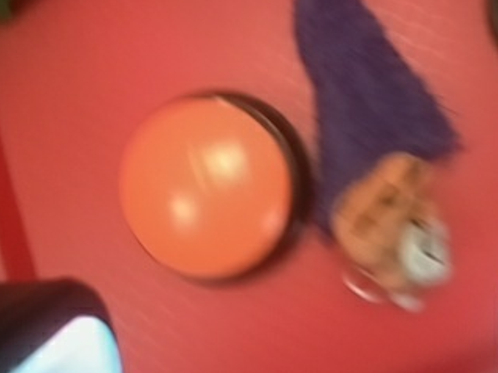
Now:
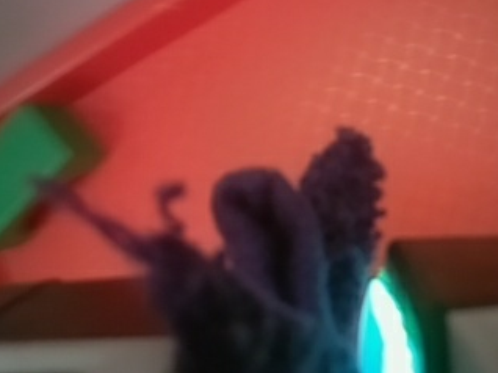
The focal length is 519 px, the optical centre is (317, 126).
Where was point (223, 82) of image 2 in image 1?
out of view
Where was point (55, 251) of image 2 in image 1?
[30, 33]
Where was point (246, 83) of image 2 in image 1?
out of view
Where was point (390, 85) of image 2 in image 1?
out of view
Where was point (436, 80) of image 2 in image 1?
out of view
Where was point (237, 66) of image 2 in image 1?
out of view
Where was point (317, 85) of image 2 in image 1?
out of view
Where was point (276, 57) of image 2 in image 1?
out of view
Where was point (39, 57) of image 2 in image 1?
out of view
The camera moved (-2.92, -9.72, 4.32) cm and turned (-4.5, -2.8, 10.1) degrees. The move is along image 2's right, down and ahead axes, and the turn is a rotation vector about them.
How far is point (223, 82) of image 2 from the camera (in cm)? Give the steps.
Match in image 1: out of view, so can't triangulate
Depth by eye ~ 21.3 cm
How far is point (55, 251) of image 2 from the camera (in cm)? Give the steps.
Match in image 1: (30, 33)
Lens distortion: too large to triangulate
Depth by eye ~ 22.1 cm
